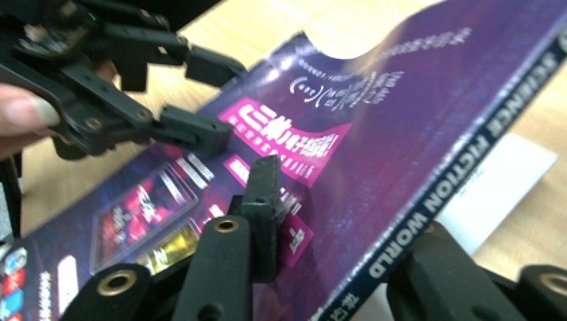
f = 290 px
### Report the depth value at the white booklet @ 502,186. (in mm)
123 mm

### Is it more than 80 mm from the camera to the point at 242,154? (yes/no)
yes

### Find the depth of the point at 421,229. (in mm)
57 mm

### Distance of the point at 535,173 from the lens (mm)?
122 mm

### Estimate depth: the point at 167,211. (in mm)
165 mm

